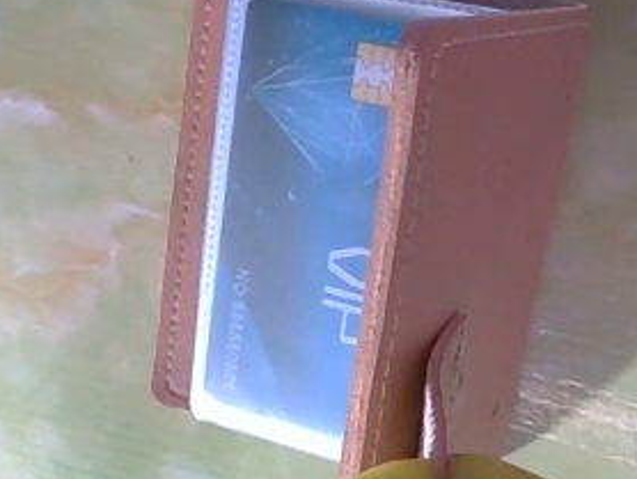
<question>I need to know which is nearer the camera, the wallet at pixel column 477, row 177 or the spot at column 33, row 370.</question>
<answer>The wallet at pixel column 477, row 177.</answer>
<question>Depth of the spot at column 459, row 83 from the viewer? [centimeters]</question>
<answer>10.6 cm from the camera.</answer>
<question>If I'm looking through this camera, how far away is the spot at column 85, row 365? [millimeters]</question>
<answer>Roughly 224 mm.</answer>
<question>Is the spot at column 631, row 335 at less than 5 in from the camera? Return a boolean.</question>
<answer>false</answer>
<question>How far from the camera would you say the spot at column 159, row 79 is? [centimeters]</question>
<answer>19.7 cm or so.</answer>
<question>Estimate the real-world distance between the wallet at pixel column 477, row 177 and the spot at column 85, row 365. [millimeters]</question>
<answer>Approximately 135 mm.</answer>
